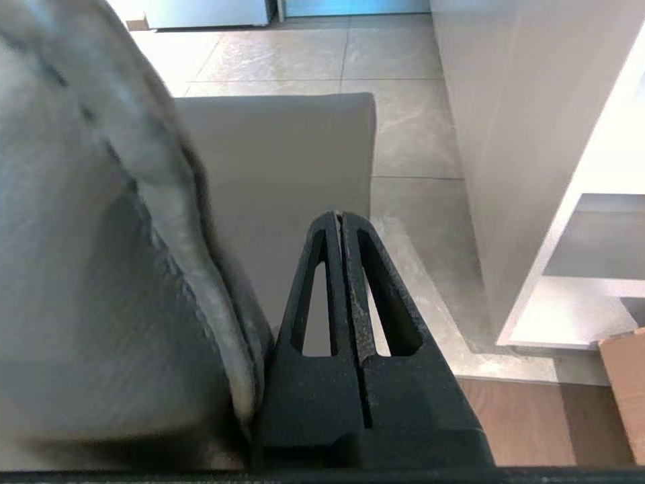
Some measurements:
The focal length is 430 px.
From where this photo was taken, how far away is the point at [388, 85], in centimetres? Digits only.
168
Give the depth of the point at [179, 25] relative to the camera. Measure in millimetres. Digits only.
2215
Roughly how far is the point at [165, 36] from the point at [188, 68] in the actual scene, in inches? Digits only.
17
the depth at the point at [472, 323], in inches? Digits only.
37
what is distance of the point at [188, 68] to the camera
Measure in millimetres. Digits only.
1885
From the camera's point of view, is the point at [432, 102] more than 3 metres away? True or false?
False
